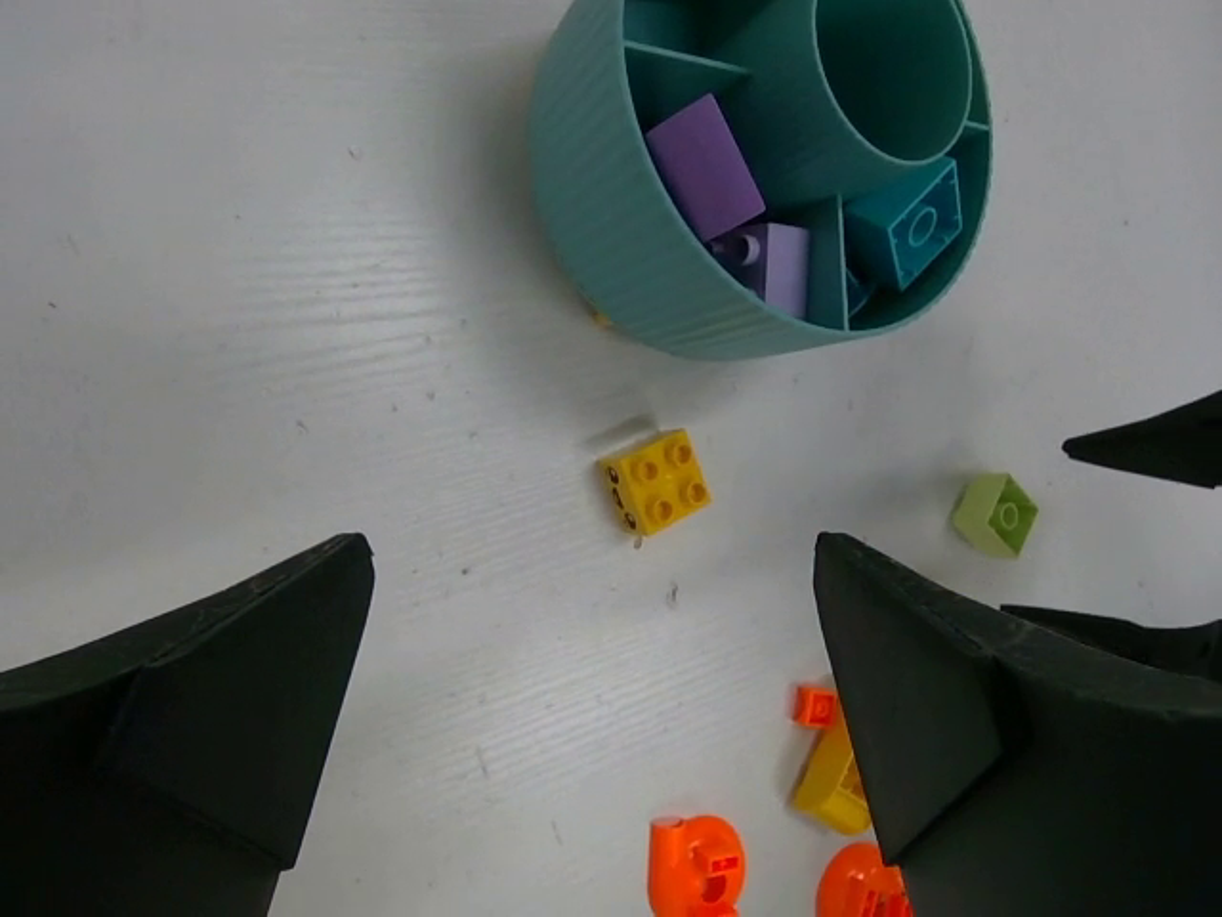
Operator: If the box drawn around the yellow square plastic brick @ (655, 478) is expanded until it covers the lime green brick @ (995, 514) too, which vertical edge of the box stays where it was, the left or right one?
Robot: left
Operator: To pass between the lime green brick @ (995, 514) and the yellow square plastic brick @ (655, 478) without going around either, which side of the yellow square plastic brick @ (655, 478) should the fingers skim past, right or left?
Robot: right
